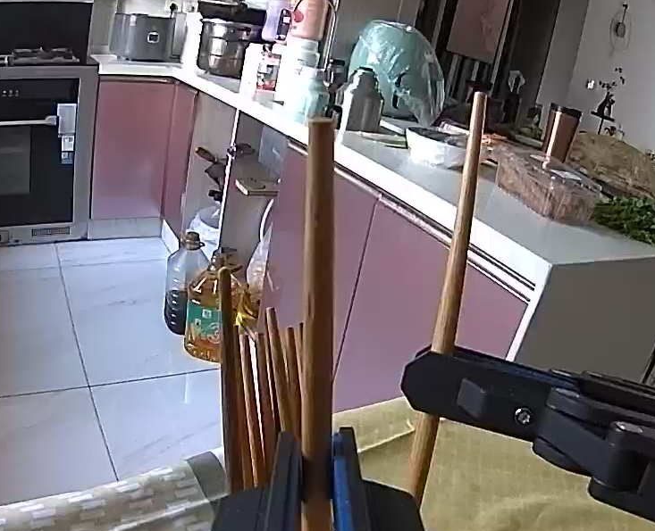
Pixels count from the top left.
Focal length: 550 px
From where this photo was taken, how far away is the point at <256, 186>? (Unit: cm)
172.3 centimetres
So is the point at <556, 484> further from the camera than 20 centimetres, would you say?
Yes
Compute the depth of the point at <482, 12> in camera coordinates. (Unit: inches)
137.3 inches
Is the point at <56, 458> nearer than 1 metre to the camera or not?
No
